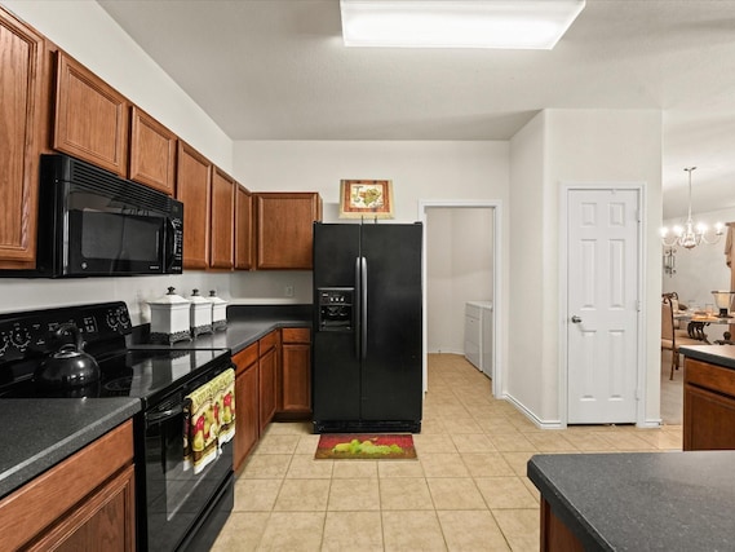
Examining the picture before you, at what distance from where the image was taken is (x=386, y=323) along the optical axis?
3331mm

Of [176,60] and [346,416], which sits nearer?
[176,60]

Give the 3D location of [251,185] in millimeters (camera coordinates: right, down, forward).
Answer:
(-1185, -922, 4213)

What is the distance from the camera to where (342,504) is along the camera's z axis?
91.3 inches

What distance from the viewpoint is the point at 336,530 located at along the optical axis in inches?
82.0

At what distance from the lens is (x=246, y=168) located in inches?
166

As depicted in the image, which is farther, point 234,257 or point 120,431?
point 234,257

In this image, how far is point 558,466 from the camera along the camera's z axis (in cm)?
84

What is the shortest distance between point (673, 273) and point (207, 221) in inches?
383

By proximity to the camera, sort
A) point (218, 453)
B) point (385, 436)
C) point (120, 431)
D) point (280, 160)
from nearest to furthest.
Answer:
point (120, 431) < point (218, 453) < point (385, 436) < point (280, 160)

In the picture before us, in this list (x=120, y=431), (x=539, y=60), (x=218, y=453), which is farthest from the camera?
(x=539, y=60)

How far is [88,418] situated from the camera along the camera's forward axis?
1157 millimetres

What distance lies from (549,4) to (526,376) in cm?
287

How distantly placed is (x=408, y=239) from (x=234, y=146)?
2.17 metres

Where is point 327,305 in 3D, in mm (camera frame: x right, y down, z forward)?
(-323, 240, 3332)

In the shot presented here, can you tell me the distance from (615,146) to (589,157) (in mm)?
235

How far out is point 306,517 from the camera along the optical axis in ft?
7.21

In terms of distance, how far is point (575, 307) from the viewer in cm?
343

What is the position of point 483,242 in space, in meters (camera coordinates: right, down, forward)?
(1.77, -0.51, 6.27)

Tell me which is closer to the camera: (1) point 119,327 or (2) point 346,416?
(1) point 119,327

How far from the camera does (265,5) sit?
216cm

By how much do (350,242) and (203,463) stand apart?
1.98m

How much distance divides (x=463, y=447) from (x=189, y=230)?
244 cm
